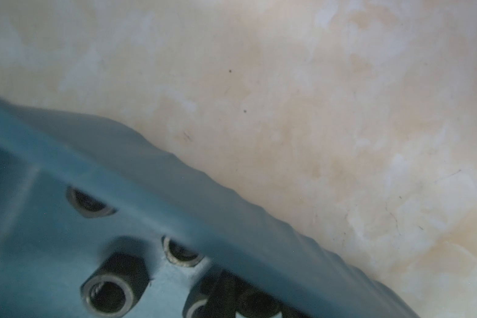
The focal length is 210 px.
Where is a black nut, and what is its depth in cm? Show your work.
Location: (115, 286)
Edges: (98, 268), (135, 304)
Span in pixels = √((135 − 98)² + (304 − 268)²) = 52 px
Physical span ≈ 2.4 cm
Distance = focal length × physical span / span in pixels = 210 × 2.4 / 52 = 9.7 cm
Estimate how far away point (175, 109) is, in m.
0.098
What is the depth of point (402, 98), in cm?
10.5
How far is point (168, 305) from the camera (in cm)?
11.7
